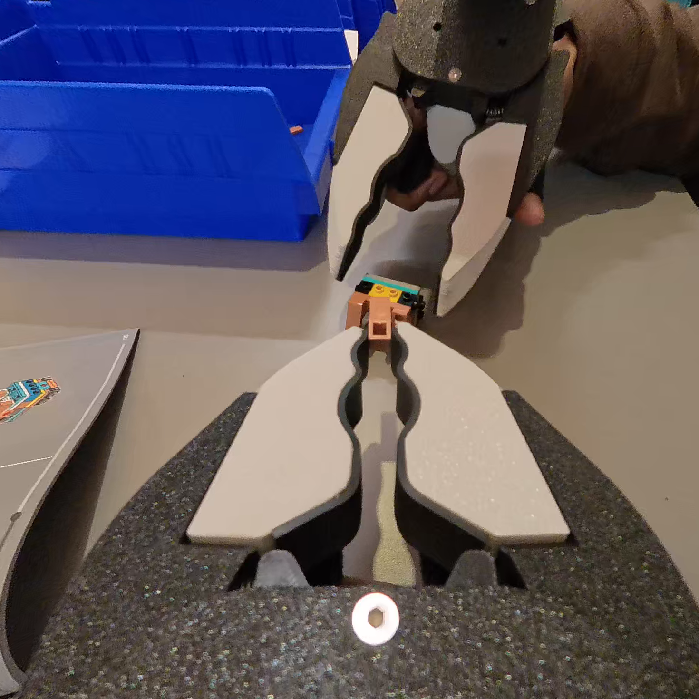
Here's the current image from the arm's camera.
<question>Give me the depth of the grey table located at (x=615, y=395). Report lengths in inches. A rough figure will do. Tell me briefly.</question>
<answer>Its depth is about 8 inches.</answer>
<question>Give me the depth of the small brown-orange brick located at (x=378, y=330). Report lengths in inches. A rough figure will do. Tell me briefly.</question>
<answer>Its depth is about 5 inches.</answer>
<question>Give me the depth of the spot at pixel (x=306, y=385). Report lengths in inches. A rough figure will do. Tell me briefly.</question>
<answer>Its depth is about 4 inches.</answer>
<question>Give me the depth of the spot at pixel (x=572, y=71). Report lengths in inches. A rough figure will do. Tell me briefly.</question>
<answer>Its depth is about 9 inches.</answer>
